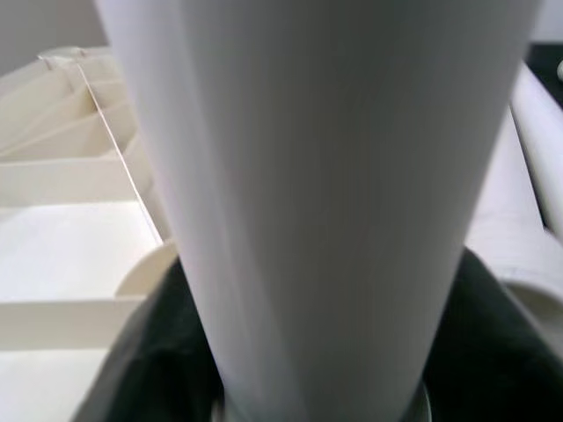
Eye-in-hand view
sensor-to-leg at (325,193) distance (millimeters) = 50
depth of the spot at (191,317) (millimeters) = 58
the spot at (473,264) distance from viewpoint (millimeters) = 67
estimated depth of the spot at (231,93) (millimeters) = 44
